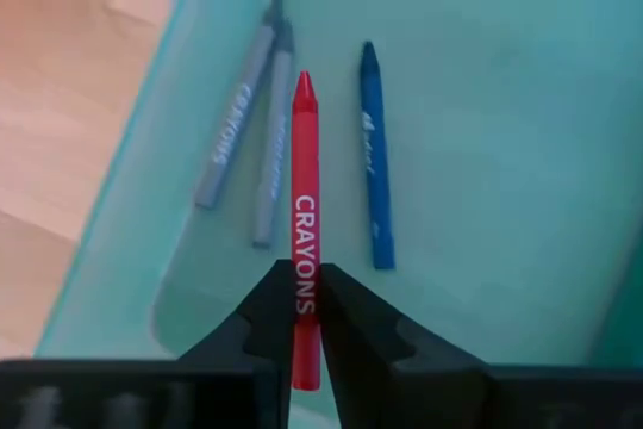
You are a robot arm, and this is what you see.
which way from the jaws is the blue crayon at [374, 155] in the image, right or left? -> right
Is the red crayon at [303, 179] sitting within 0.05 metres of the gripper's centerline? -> yep
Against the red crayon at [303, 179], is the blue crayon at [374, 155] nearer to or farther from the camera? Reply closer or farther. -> farther
